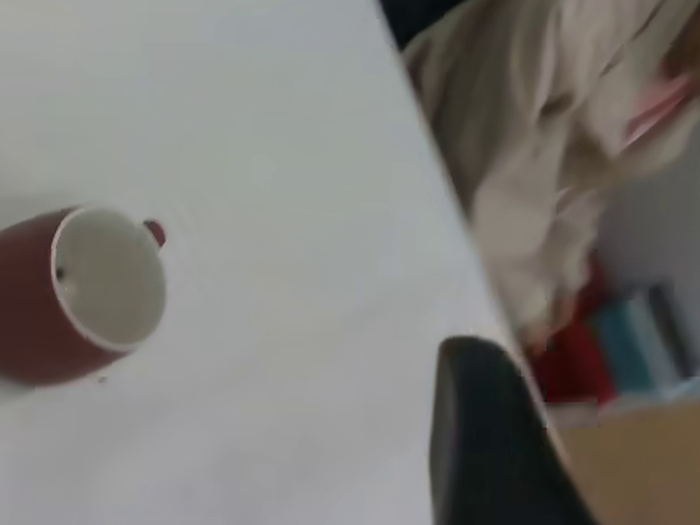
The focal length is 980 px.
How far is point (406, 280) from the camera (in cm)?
87.2
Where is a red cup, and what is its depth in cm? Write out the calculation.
Location: (64, 291)
Edge pixels: (61, 211), (61, 380)
Size in pixels = 380 - 211 = 169 px
True size ≈ 8.7 cm
Distance from the camera = focal length × true size / size in pixels = 980 × 8.7 / 169 = 50.4 cm
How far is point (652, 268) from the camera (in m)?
1.595
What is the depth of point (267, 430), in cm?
67.8
